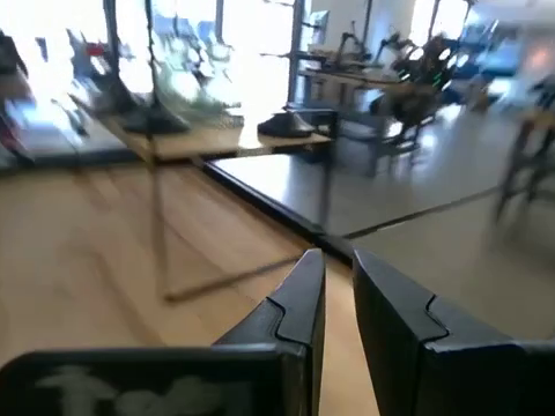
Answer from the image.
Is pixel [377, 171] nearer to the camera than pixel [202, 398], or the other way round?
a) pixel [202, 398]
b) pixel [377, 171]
a
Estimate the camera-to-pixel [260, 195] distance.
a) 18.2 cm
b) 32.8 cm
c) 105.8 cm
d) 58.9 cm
d
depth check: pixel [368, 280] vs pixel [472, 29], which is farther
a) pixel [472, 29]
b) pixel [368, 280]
a
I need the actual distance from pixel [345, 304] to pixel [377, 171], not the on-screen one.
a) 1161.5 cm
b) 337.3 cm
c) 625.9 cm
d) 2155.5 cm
b
